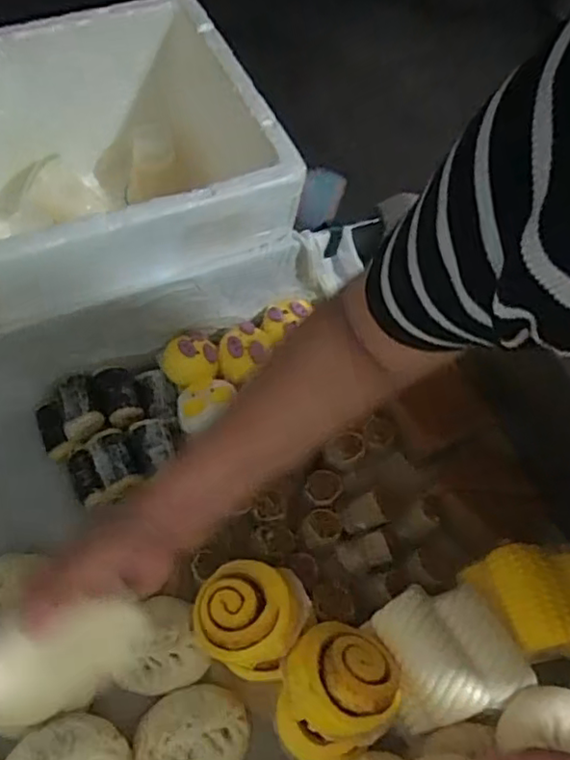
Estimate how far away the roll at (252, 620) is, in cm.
58.9
